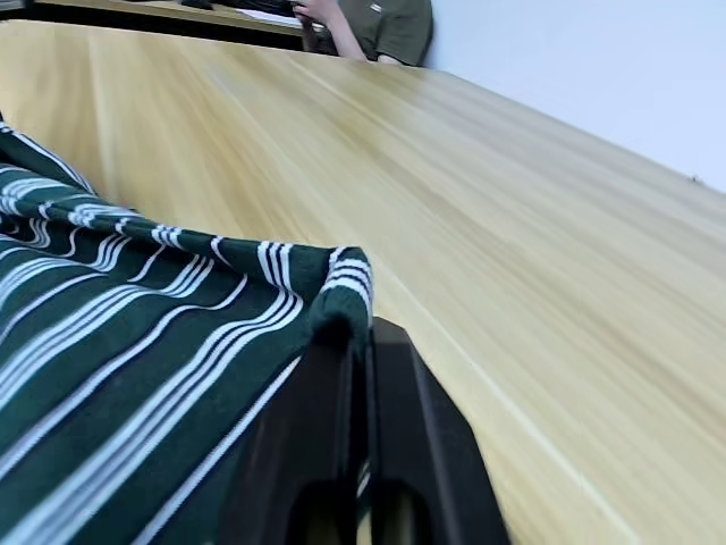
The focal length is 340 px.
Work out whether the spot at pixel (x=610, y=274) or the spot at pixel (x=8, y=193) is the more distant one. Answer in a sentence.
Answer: The spot at pixel (x=610, y=274) is the farther one.
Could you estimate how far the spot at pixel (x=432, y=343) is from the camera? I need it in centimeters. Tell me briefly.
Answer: Maybe 20.7 cm.
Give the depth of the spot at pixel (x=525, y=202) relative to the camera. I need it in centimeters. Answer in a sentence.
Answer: The depth is 38.8 cm.
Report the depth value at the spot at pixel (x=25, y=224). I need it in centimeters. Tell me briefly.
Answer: Looks like 18.7 cm.
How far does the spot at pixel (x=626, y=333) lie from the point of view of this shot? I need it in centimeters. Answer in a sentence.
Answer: It's about 24.5 cm away.
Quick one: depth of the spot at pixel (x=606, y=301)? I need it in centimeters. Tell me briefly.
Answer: About 27.0 cm.
